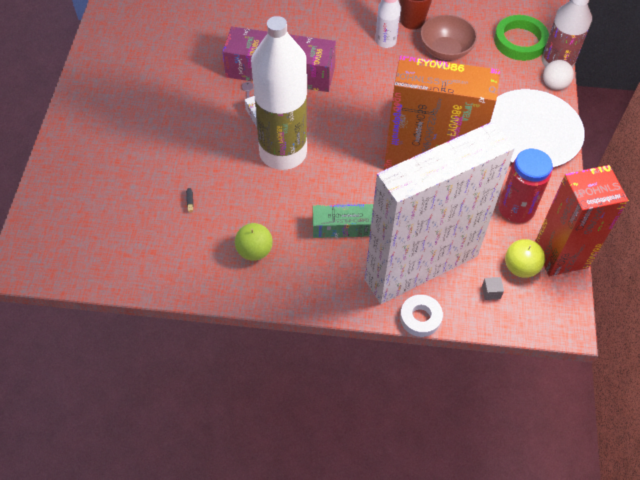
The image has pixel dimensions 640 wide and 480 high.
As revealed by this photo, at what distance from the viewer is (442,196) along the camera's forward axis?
111.8 centimetres

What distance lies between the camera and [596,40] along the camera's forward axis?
2622mm

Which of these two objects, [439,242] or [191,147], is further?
[191,147]

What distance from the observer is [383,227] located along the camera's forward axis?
115.2cm

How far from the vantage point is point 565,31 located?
150.4 centimetres

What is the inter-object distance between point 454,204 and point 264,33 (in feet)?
1.965

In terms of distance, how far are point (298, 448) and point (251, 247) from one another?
974 mm

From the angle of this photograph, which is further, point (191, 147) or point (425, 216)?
point (191, 147)

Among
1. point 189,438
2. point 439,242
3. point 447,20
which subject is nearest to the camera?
point 439,242

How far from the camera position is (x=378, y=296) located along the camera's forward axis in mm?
1309

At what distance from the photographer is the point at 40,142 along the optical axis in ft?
4.880

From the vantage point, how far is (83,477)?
2077 mm

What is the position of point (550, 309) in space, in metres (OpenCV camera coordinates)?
(0.377, 0.114, 1.313)

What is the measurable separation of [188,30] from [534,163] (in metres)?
0.770

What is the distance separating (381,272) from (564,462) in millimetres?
1154

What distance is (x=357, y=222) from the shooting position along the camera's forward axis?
1.352m

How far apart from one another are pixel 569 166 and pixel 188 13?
2.723 ft

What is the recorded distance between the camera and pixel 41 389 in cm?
220.2

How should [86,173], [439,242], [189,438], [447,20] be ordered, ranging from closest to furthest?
1. [439,242]
2. [86,173]
3. [447,20]
4. [189,438]

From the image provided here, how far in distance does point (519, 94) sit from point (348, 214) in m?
0.445

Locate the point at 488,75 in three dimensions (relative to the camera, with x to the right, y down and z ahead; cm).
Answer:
(26.9, -26.3, 128.2)

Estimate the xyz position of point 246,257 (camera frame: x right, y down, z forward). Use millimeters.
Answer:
(-122, 29, 1329)

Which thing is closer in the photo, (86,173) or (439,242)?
(439,242)
